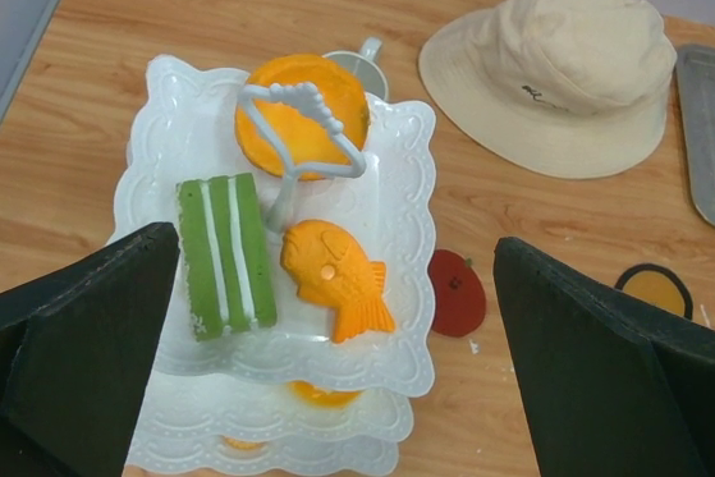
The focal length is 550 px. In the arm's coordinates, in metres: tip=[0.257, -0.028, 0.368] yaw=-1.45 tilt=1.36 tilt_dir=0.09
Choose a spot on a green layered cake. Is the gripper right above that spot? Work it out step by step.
Green layered cake: at (224, 234)
Going straight down, the gripper lands at: (301, 327)
Offset right in the image ≈ -0.035 m
Offset up in the image ≈ 0.029 m
Image right, in the arm's axes = (cos(yaw), sin(yaw)) = (cos(-1.45), sin(-1.45)) = (0.121, -0.993)
Image up, in the arm's axes = (-sin(yaw), cos(yaw)) = (0.993, 0.121)
Move = offset right × image right + offset up × image up = -0.035 × (0.121, -0.993) + 0.029 × (0.993, 0.121) = (0.025, 0.038) m
New position = tip + move = (0.257, -0.028) + (0.025, 0.038) = (0.282, 0.010) m
Length of the move = √(0.025² + 0.038²) = 0.045 m
Lined up (within 0.02 m)? 0.045 ≥ 0.02, so no
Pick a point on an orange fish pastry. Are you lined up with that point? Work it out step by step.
Orange fish pastry: at (337, 278)
Going straight down, the gripper lands at: (301, 327)
Offset right in the image ≈ 0.013 m
Offset up in the image ≈ 0.019 m
Image right, in the arm's axes = (cos(yaw), sin(yaw)) = (cos(-1.45), sin(-1.45)) = (0.121, -0.993)
Image up, in the arm's axes = (-sin(yaw), cos(yaw)) = (0.993, 0.121)
Move = offset right × image right + offset up × image up = 0.013 × (0.121, -0.993) + 0.019 × (0.993, 0.121) = (0.020, -0.011) m
New position = tip + move = (0.257, -0.028) + (0.020, -0.011) = (0.277, -0.039) m
Length of the move = √(0.020² + (-0.011)²) = 0.023 m
Lined up (within 0.02 m)? 0.023 ≥ 0.02, so no
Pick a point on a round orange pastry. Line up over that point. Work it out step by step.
Round orange pastry: at (298, 68)
Going straight down, the gripper lands at: (301, 327)
Offset right in the image ≈ -0.010 m
Offset up in the image ≈ 0.111 m
Image right, in the arm's axes = (cos(yaw), sin(yaw)) = (cos(-1.45), sin(-1.45)) = (0.121, -0.993)
Image up, in the arm's axes = (-sin(yaw), cos(yaw)) = (0.993, 0.121)
Move = offset right × image right + offset up × image up = -0.010 × (0.121, -0.993) + 0.111 × (0.993, 0.121) = (0.109, 0.023) m
New position = tip + move = (0.257, -0.028) + (0.109, 0.023) = (0.366, -0.005) m
Length of the move = √(0.109² + 0.023²) = 0.111 m
Lined up before moving (within 0.02 m)? 0.111 ≥ 0.02, so no
